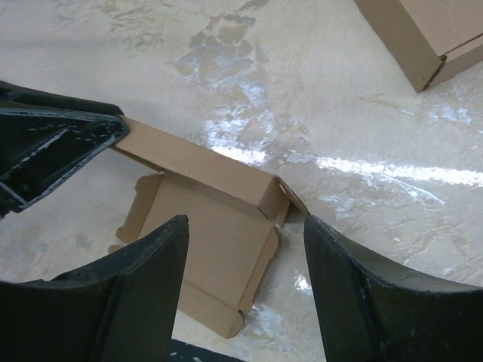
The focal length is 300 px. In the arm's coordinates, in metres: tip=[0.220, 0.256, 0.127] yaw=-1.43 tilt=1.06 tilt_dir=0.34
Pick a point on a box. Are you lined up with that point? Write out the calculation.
Box: pixel (433, 37)
Where the gripper would land if lowered vertically: (288, 225)
Gap right in the picture ≈ 0.107 m
Gap up in the picture ≈ 0.118 m
Picture right, in the arm's axes = (cos(yaw), sin(yaw)) = (cos(-1.43), sin(-1.43)) = (0.140, -0.990)
Picture up, in the arm's axes = (-sin(yaw), cos(yaw)) = (0.990, 0.140)
Move = gap right × picture right + gap up × picture up = 0.107 × (0.140, -0.990) + 0.118 × (0.990, 0.140) = (0.132, -0.089) m
Goal = tip + move = (0.220, 0.256) + (0.132, -0.089) = (0.352, 0.167) m
Distance to move = √(0.132² + (-0.089)²) = 0.159 m
Lined up (within 0.02 m)? 0.159 ≥ 0.02, so no
